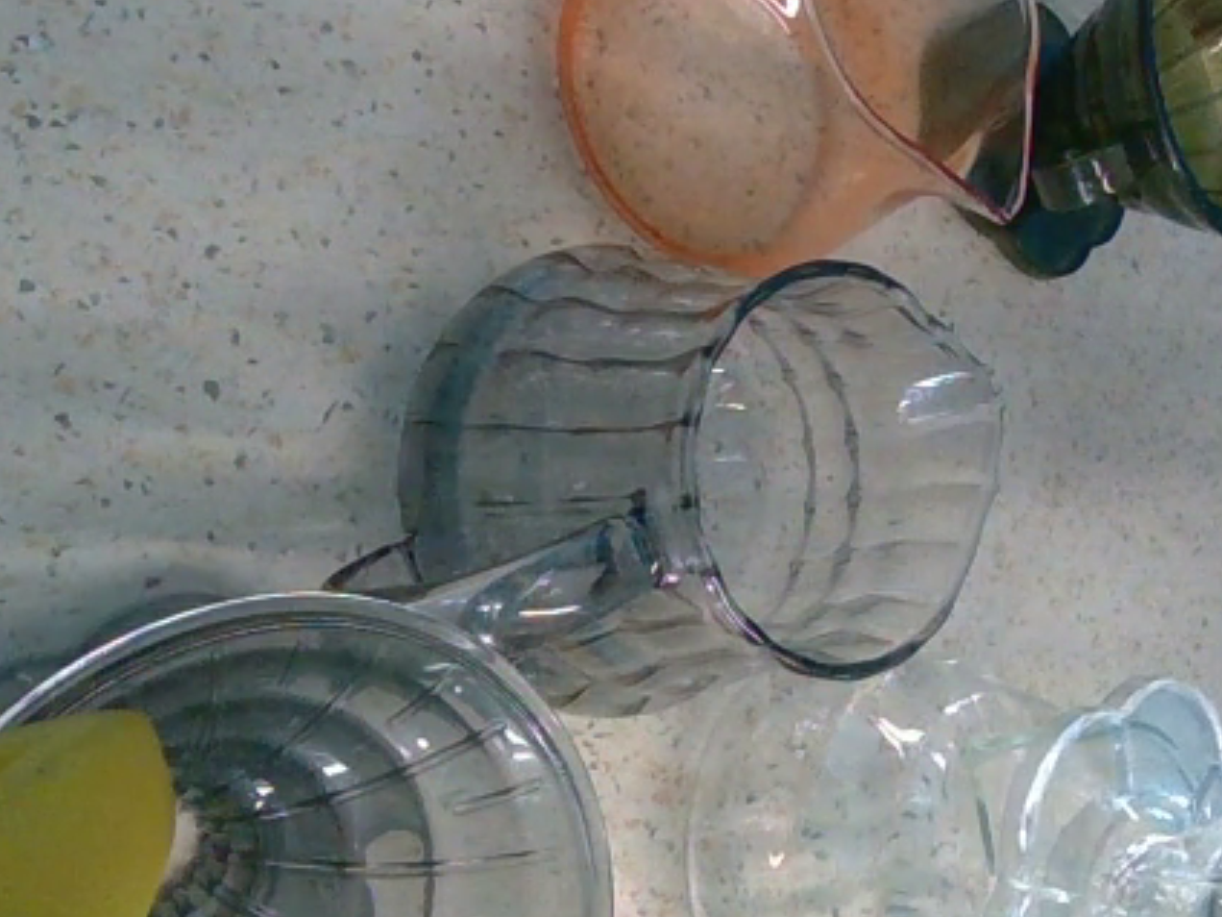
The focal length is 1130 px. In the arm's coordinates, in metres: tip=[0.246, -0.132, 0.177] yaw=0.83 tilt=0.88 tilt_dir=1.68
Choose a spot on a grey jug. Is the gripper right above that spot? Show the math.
Grey jug: pixel (733, 471)
Where the gripper would land: (318, 667)
Gap right in the picture ≈ 0.133 m
Gap up in the picture ≈ 0.037 m
Picture right, in the arm's axes = (cos(yaw), sin(yaw)) = (cos(0.83), sin(0.83)) = (0.675, 0.738)
Picture up, in the arm's axes = (-sin(yaw), cos(yaw)) = (-0.738, 0.675)
Move = gap right × picture right + gap up × picture up = 0.133 × (0.675, 0.738) + 0.037 × (-0.738, 0.675) = (0.062, 0.123) m
Goal = tip + move = (0.246, -0.132) + (0.062, 0.123) = (0.308, -0.009) m
Distance to move = √(0.062² + 0.123²) = 0.138 m
Lined up (within 0.02 m)? 0.138 ≥ 0.02, so no
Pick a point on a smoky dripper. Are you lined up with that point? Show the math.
Smoky dripper: pixel (327, 831)
Where the gripper would land: (318, 667)
Gap right in the picture ≈ 0.016 m
Gap up in the picture ≈ -0.033 m
Picture right, in the arm's axes = (cos(yaw), sin(yaw)) = (cos(0.83), sin(0.83)) = (0.675, 0.738)
Picture up, in the arm's axes = (-sin(yaw), cos(yaw)) = (-0.738, 0.675)
Move = gap right × picture right + gap up × picture up = 0.016 × (0.675, 0.738) + (-0.033) × (-0.738, 0.675) = (0.035, -0.010) m
Goal = tip + move = (0.246, -0.132) + (0.035, -0.010) = (0.281, -0.142) m
Distance to move = √(0.035² + (-0.010)²) = 0.036 m
Lined up (within 0.02 m)? 0.036 ≥ 0.02, so no
